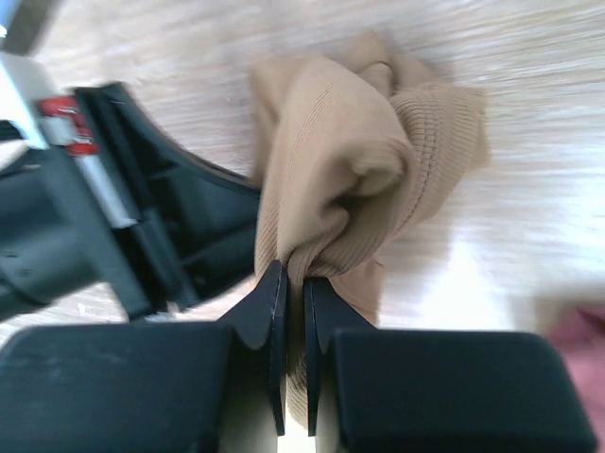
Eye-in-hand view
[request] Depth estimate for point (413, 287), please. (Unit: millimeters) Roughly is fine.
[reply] roughly 248 millimetres
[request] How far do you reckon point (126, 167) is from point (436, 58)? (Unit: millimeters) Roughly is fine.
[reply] roughly 176 millimetres
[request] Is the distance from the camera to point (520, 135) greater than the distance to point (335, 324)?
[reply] yes
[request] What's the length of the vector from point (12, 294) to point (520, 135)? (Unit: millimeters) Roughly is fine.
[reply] roughly 249 millimetres
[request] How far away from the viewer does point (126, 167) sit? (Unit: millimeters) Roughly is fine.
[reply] roughly 138 millimetres
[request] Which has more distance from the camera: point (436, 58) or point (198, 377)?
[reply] point (436, 58)
